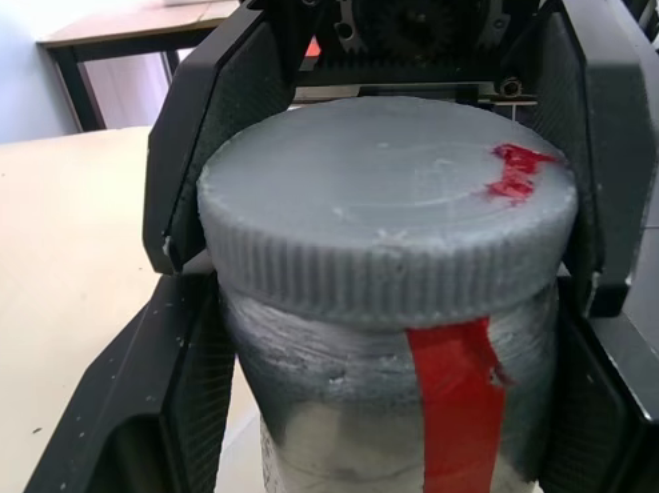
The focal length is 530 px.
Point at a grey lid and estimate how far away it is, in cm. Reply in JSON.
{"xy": [383, 205], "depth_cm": 6.1}
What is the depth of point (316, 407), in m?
0.065
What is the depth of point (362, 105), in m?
0.091
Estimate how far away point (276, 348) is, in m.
0.065
